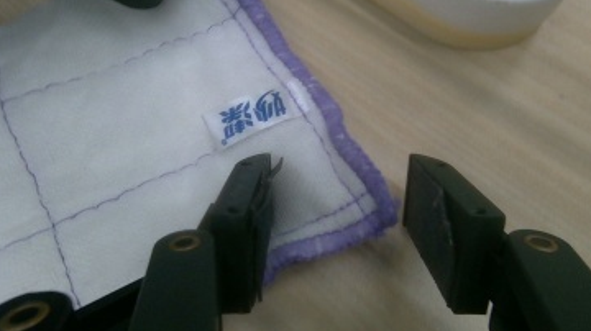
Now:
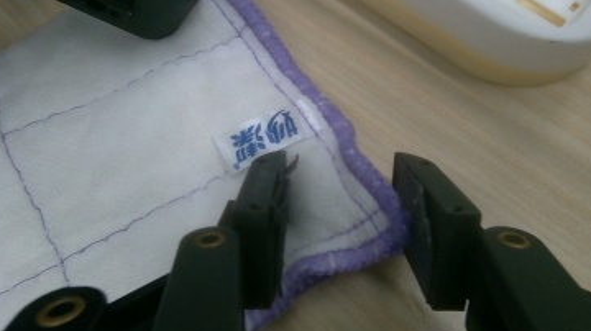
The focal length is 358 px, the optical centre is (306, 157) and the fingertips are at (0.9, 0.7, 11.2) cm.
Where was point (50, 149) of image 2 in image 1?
[46, 118]
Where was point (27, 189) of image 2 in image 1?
[22, 154]
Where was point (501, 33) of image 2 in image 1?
out of view
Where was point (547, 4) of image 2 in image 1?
out of view
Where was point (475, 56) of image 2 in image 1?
[434, 21]
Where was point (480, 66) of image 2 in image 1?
[439, 31]
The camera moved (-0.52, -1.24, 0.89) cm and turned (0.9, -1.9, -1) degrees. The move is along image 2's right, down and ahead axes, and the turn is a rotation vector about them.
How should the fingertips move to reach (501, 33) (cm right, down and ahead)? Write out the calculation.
In image 1: out of view, so can't triangulate
Depth ≈ 10.7 cm
Right of the camera = (x − centre x) × depth ÷ focal length = (501 − 306) × 10.7 ÷ 358 = 5.8 cm
Down from the camera = (y − centre y) × depth ÷ focal length = (33 − 157) × 10.7 ÷ 358 = -3.7 cm
From the fingertips = (right, down, depth) − fingertips = (5.8, -3.7, 10.7) − (0.9, 0.7, 11.2) = (4.9, -4.4, -0.5) cm
Between the fingers? no
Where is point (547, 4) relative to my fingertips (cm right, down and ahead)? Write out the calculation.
In image 1: out of view, so can't triangulate
Depth ≈ 12.1 cm
Right of the camera = (x − centre x) × depth ÷ focal length = (547 − 306) × 12.1 ÷ 358 = 8.1 cm
Down from the camera = (y − centre y) × depth ÷ focal length = (4 − 157) × 12.1 ÷ 358 = -5.2 cm
From the fingertips = (right, down, depth) − fingertips = (8.1, -5.2, 12.1) − (0.9, 0.7, 11.2) = (7.2, -5.9, 0.9) cm
Between the fingers? no
